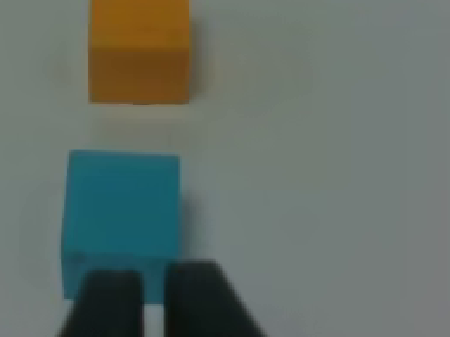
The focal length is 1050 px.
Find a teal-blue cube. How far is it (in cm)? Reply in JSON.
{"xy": [123, 208], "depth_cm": 37.2}
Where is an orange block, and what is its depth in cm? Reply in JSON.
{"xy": [137, 7], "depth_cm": 42.6}
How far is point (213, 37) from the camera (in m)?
0.47
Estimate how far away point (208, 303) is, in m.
0.10
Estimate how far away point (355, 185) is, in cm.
41.8
